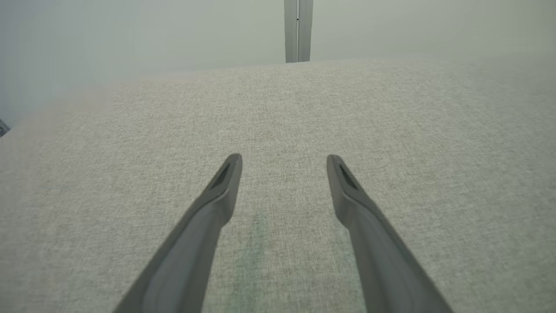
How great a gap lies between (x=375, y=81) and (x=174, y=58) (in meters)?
0.563

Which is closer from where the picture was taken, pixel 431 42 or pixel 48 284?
pixel 48 284

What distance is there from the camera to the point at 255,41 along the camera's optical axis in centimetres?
58.3

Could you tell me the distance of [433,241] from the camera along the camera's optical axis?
11.6 centimetres

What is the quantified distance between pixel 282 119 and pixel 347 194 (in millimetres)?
133

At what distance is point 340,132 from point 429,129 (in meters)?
0.077

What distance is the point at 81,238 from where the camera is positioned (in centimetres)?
12.7

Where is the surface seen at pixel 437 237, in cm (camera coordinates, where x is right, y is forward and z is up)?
(9.1, 11.8, -5.0)

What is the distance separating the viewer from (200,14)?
526 mm

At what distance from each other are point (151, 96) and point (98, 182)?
0.133 meters

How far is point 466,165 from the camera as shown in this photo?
0.152 metres

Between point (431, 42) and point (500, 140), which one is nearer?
point (500, 140)

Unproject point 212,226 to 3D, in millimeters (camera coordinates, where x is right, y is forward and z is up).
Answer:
(-22, 72, -26)

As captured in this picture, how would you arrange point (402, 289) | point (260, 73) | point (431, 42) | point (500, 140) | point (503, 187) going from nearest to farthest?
point (402, 289) → point (503, 187) → point (500, 140) → point (260, 73) → point (431, 42)

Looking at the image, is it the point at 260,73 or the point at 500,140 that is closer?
the point at 500,140

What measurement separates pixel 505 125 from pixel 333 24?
0.503 metres

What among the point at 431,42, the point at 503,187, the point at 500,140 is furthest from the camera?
the point at 431,42

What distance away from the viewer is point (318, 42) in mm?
597

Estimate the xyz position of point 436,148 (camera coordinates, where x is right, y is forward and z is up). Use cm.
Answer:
(12.6, 16.5, 0.1)

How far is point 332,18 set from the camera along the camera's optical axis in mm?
558

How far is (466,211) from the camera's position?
0.127m

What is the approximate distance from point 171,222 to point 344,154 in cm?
13.0

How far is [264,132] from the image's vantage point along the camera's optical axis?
19.0cm
